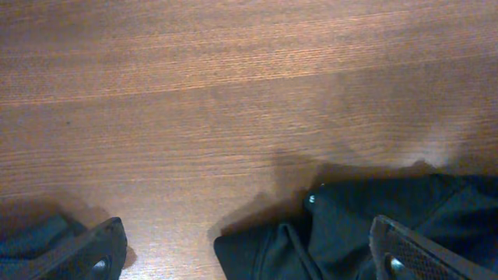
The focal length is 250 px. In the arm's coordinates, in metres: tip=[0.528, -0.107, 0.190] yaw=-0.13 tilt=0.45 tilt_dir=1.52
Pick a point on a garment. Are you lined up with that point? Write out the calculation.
Garment: pixel (312, 247)
Going straight down, the gripper lands at: (254, 169)
Offset right in the image ≈ 0.059 m
Offset up in the image ≈ -0.071 m
Image right, in the arm's axes = (cos(yaw), sin(yaw)) = (cos(-0.13), sin(-0.13)) = (0.992, -0.130)
Image up, in the arm's axes = (-sin(yaw), cos(yaw)) = (0.130, 0.992)
Move = offset right × image right + offset up × image up = 0.059 × (0.992, -0.130) + (-0.071) × (0.130, 0.992) = (0.049, -0.078) m
New position = tip + move = (0.528, -0.107) + (0.049, -0.078) = (0.577, -0.185) m
Distance to move = √(0.049² + (-0.078)²) = 0.092 m
Lined up (within 0.02 m)? 0.092 ≥ 0.02, so no
